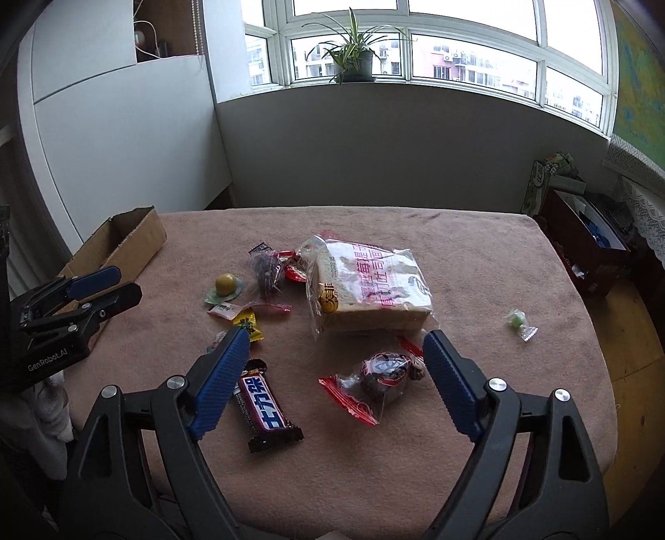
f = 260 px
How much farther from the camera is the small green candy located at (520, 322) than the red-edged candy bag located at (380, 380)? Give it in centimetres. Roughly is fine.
4 centimetres

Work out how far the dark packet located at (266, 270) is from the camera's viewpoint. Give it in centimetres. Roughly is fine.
27 centimetres

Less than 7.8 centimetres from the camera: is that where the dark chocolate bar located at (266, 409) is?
No

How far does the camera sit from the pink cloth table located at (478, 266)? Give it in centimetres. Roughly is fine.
29 centimetres

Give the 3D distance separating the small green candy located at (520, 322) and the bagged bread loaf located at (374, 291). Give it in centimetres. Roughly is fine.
16 centimetres

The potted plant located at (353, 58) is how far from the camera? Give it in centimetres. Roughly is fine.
53 centimetres

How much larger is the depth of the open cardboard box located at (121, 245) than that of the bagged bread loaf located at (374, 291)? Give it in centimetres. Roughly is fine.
6 centimetres

